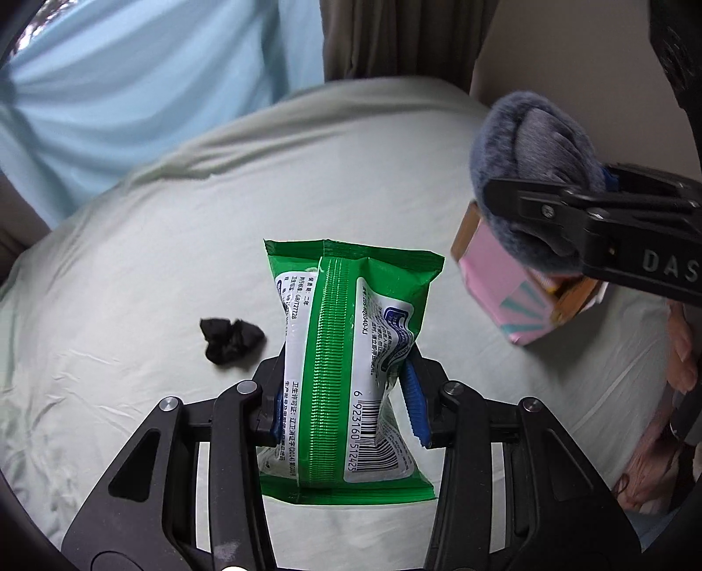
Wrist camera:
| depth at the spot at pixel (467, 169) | 462 millimeters. |
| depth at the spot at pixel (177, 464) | 47 millimeters. |
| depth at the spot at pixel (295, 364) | 83 millimeters. |
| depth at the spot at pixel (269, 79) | 694 millimeters. |
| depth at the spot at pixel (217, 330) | 281 millimeters. |
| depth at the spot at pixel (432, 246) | 374 millimeters. |
